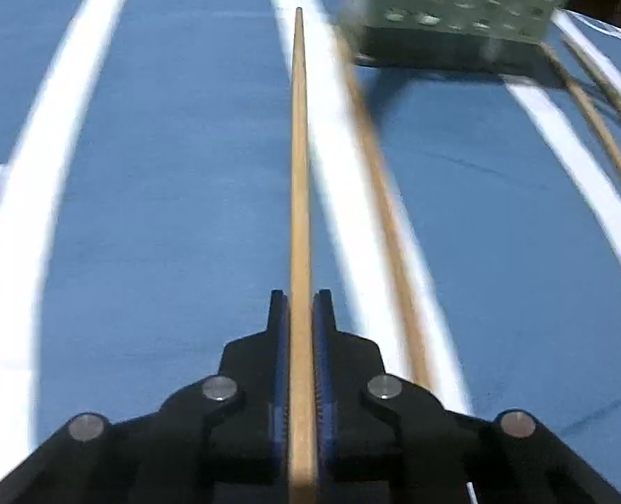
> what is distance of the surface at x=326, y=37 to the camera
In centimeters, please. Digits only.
23
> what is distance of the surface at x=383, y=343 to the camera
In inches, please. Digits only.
5
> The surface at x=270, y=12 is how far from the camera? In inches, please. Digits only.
9
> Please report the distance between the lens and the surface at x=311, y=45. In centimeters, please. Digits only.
22
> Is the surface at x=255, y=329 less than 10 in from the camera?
Yes
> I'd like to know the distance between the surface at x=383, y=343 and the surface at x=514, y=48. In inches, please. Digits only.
8
